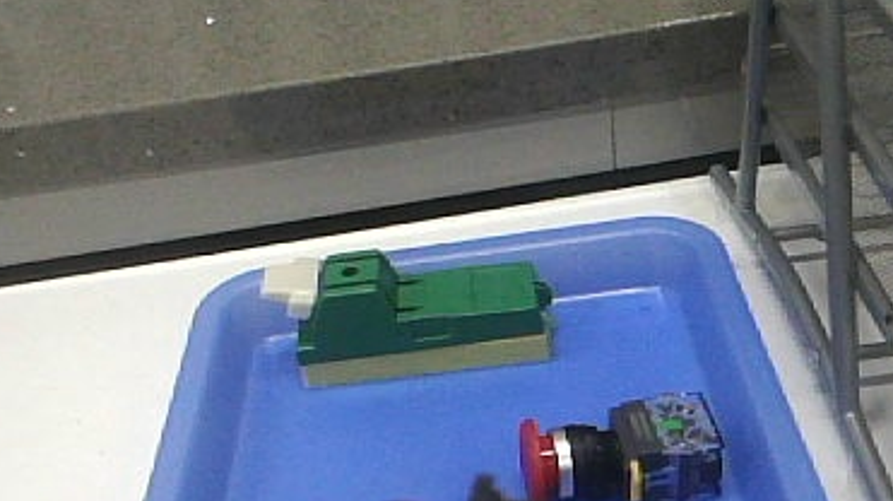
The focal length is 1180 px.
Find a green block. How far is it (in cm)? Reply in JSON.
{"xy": [379, 321], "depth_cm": 53.9}
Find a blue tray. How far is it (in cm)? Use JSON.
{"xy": [278, 468], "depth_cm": 51.8}
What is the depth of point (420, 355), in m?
0.55
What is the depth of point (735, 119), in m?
0.66
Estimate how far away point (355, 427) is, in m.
0.53
